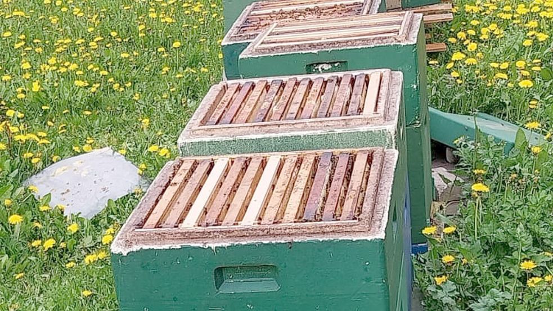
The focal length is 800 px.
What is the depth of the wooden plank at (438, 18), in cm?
597.7
